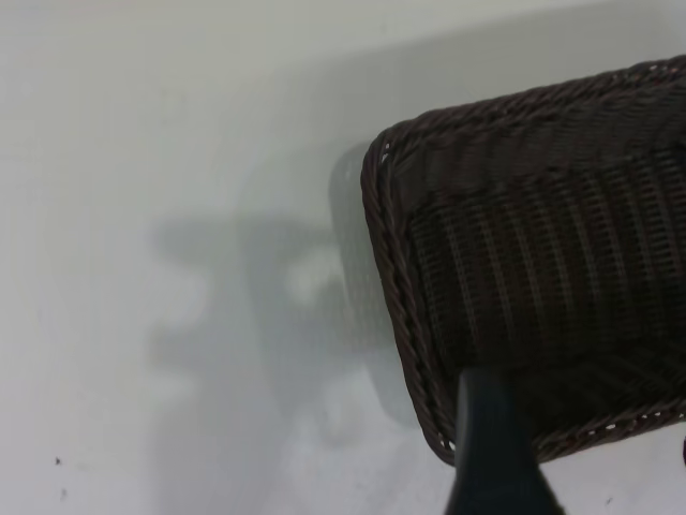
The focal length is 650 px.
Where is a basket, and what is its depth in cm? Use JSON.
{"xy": [537, 246], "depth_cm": 44.9}
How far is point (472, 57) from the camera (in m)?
0.46
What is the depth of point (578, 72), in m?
0.47
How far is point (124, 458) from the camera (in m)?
0.43
